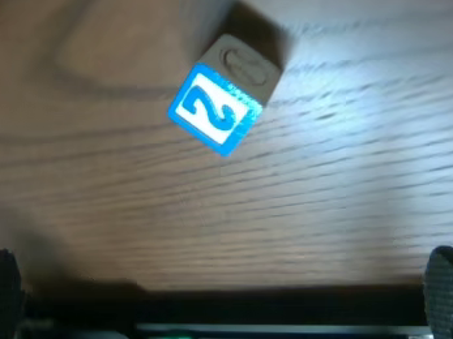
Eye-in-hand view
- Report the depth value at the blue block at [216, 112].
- Around 0.156 metres.
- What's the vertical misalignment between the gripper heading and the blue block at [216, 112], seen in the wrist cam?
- 0.011 metres up.
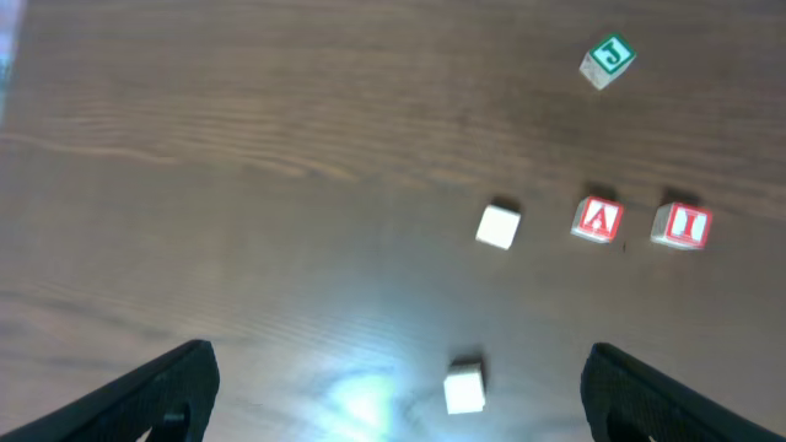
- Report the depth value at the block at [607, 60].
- Around 0.348 metres.
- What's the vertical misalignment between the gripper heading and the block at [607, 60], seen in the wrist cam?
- 0.046 metres up.
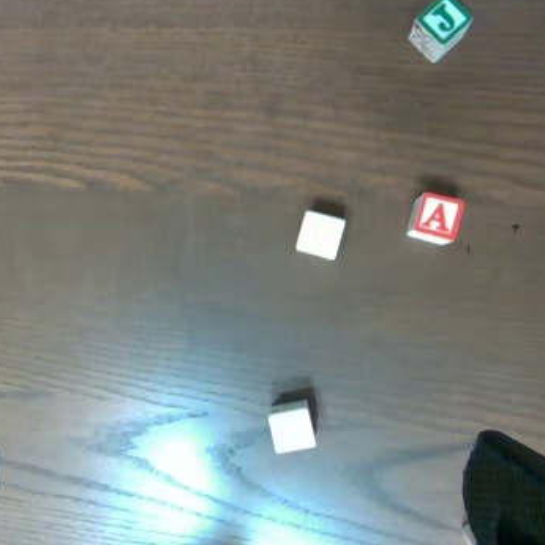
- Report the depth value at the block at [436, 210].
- Around 0.370 metres.
